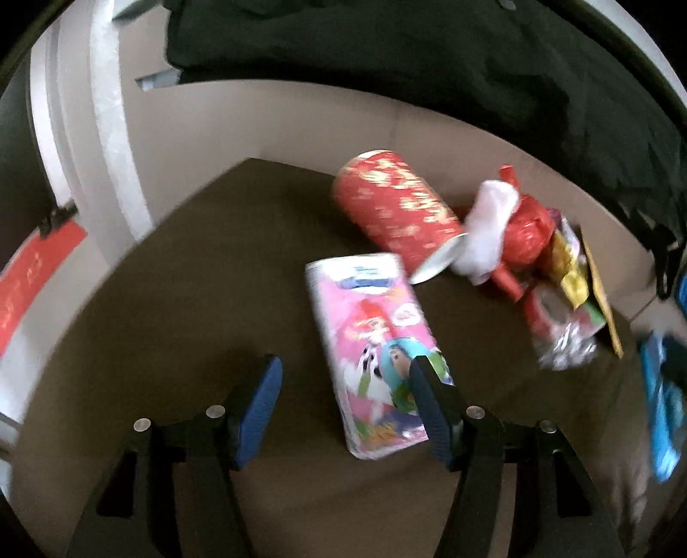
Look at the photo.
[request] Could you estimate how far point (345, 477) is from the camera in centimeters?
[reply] 10.1cm
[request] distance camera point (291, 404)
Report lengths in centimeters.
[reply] 12.1cm
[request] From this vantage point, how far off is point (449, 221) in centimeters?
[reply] 15.1cm
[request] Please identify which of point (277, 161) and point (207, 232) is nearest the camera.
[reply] point (207, 232)
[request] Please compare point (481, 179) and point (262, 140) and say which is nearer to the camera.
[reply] point (481, 179)
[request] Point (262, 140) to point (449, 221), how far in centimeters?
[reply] 24.0cm
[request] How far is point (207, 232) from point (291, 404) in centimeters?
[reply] 14.6cm
